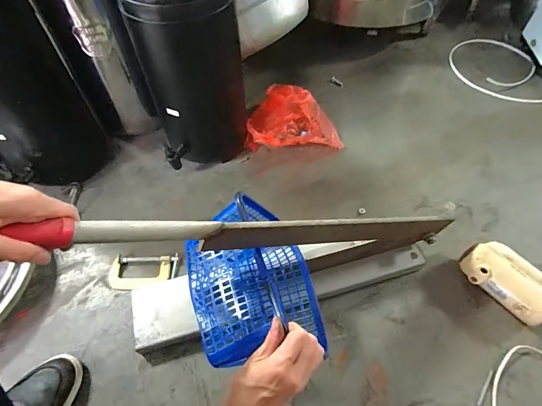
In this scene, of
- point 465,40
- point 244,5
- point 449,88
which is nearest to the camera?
point 244,5

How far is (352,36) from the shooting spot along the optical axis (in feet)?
3.993

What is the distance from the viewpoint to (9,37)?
70.6 cm

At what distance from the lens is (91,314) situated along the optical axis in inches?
26.48

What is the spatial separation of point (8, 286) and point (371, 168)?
0.859 meters

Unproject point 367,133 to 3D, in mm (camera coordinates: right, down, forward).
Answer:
(283, -204, 974)

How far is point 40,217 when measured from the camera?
12.76 inches

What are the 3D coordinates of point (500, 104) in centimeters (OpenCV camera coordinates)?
(71.3, -30.7, 103.3)

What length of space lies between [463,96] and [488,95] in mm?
78

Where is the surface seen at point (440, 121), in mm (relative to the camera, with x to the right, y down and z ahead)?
(512, -244, 1001)

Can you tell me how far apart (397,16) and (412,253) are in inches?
32.31

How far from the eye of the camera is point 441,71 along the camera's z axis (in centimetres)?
114.2

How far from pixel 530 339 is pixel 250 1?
0.940 m

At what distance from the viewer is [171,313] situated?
0.637m

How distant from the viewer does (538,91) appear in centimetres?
106.6

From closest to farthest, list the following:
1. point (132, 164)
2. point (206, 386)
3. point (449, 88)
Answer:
point (206, 386) → point (132, 164) → point (449, 88)

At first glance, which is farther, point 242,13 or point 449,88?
point 449,88

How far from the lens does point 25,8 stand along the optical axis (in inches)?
26.60

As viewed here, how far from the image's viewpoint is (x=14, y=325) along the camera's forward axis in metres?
0.664

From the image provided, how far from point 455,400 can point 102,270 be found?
2.405 ft

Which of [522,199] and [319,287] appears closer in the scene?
[319,287]

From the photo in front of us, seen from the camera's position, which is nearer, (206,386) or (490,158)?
(206,386)

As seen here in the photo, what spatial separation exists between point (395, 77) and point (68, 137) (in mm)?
1037
